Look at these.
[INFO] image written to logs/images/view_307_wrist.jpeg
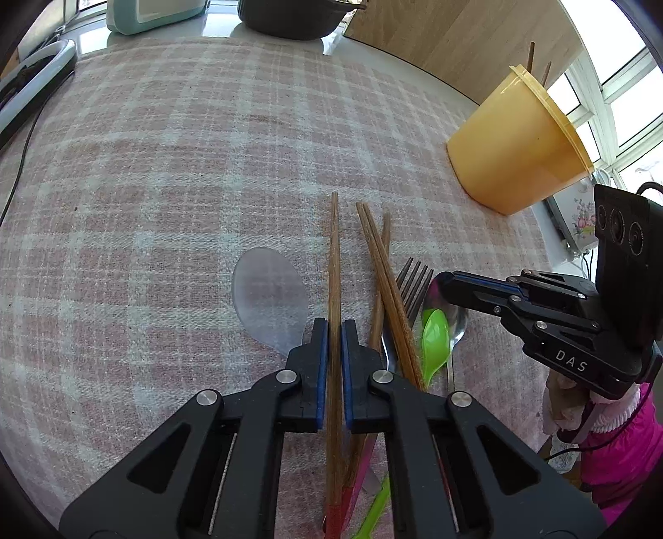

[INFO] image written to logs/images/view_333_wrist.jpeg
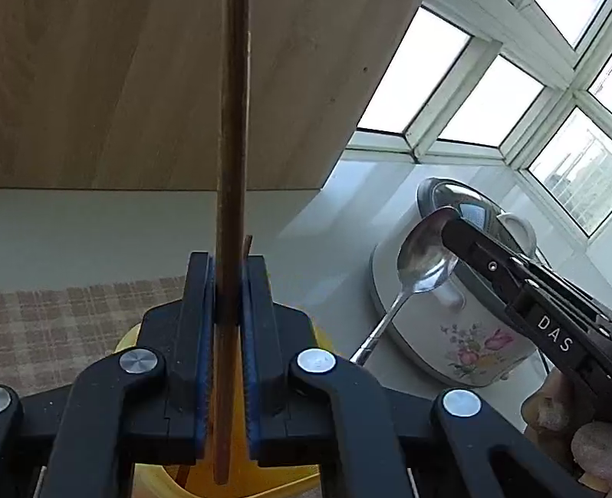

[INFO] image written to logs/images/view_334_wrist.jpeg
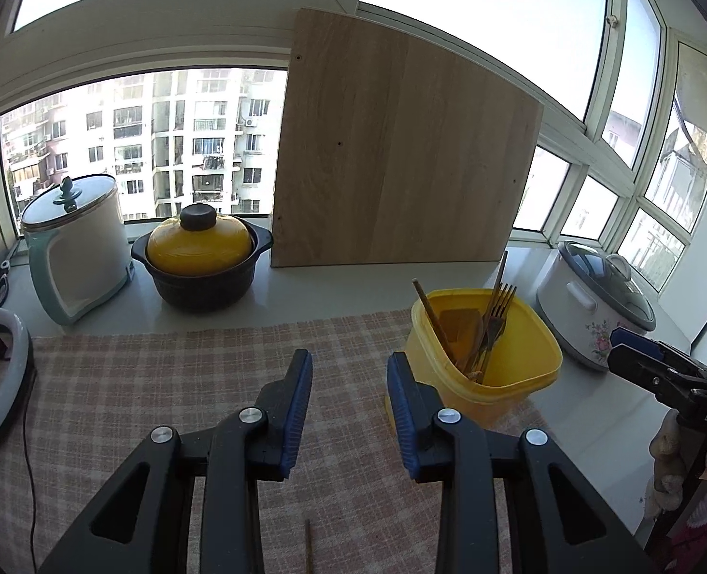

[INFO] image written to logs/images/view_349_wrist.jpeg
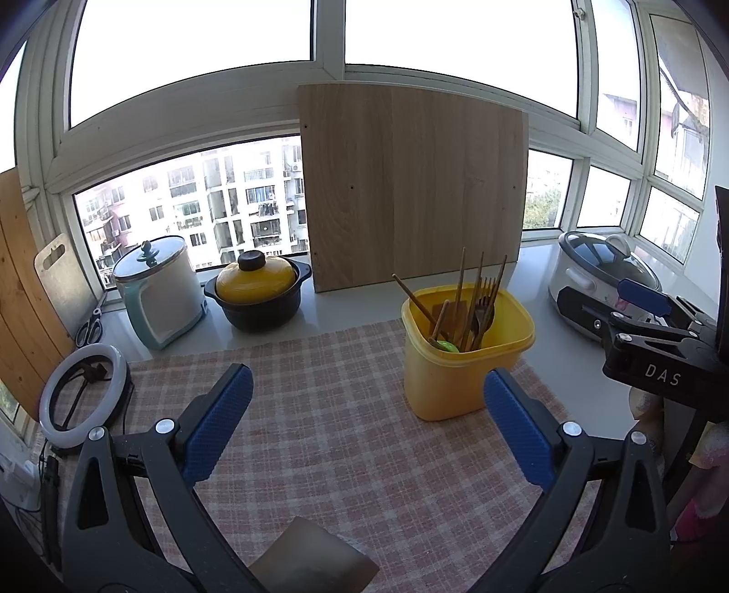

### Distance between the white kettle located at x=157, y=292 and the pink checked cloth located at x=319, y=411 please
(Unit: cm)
33.0 centimeters

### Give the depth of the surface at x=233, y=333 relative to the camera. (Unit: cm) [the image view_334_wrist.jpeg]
About 34.9 centimeters.

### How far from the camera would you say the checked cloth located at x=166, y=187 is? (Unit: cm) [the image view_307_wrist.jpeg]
It's about 12.1 centimeters away.

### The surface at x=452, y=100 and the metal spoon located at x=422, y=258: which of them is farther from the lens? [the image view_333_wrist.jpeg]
Farther: the surface at x=452, y=100

